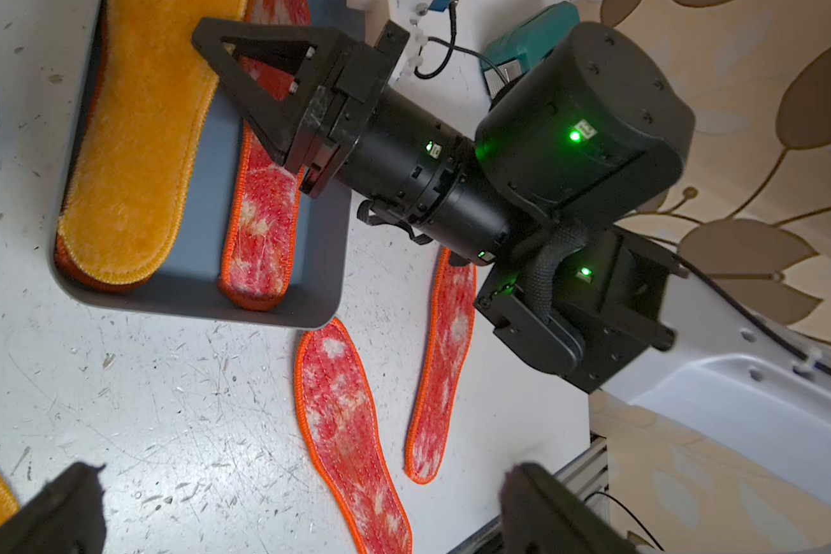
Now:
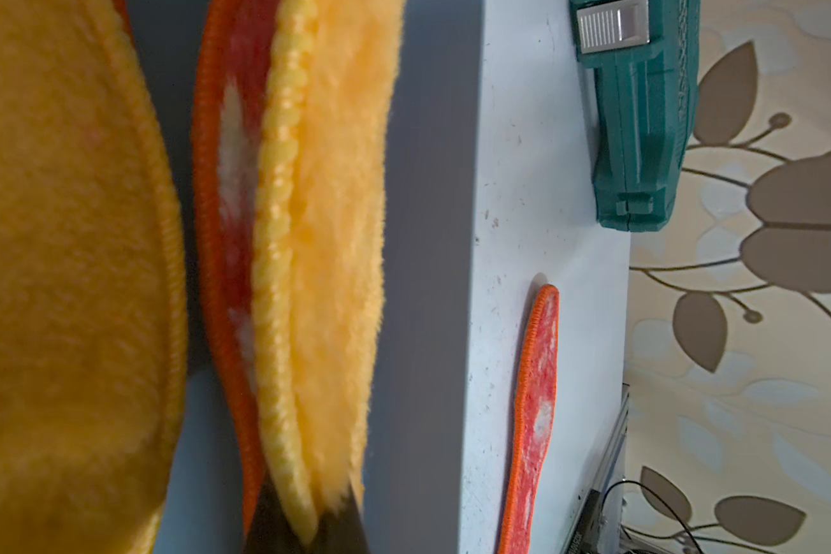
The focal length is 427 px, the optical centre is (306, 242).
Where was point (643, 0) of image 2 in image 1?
[516, 62]
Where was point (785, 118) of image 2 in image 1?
[693, 191]
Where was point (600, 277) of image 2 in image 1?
hidden
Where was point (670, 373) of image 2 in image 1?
[639, 423]
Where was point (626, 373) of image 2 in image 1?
[601, 425]
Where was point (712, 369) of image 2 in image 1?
hidden
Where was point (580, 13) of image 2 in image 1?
[487, 73]
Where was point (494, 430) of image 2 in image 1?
[412, 301]
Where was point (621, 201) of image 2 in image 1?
hidden
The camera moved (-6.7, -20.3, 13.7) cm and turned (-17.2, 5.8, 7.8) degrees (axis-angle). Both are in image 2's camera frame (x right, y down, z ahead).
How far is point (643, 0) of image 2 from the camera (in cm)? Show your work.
Same point in image 1: (516, 62)
Lens distortion: small, but non-square pixels can throw off triangulation
Depth ≈ 27.7 cm
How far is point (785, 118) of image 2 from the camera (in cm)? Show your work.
Same point in image 1: (693, 191)
Lens distortion: small
Corrected for the turn = (693, 191) rotated by (17.2, -5.8, -7.8) degrees = (635, 10)
Shift in x = 635 − 785 = -150 px
Pixels from centre = 635 − 306 = 329 px
Depth = (focal length × move right − pixels from centre × move ahead) ÷ shift = (427 × (-6.7) − 329 × 13.7) ÷ (-150) = (-2860.9 − 4507.3) ÷ (-150) = -7368.2 ÷ (-150) = 49.1 cm
